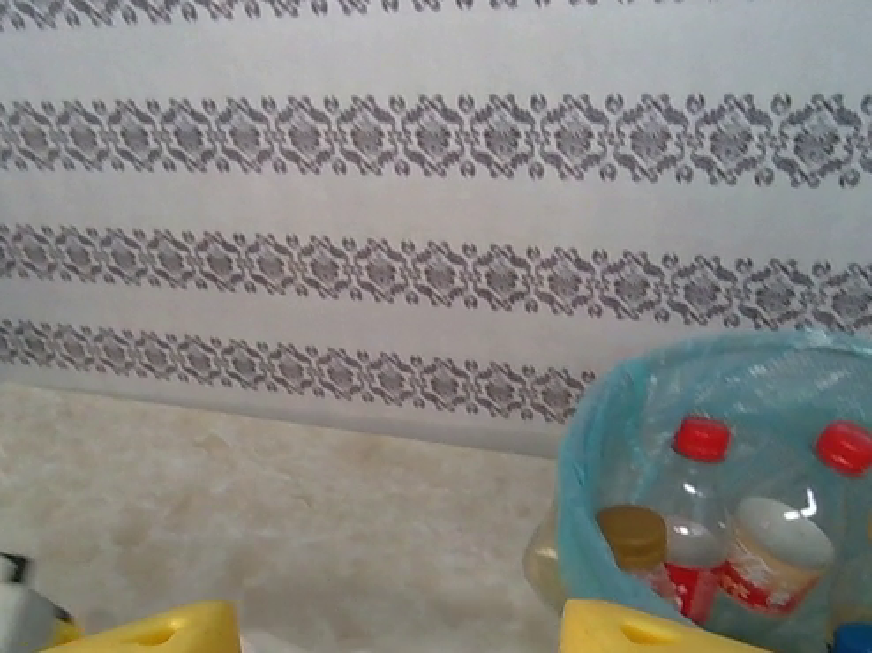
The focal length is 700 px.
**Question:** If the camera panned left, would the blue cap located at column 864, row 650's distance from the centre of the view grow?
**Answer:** yes

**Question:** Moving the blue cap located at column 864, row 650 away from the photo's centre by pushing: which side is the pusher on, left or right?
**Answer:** left

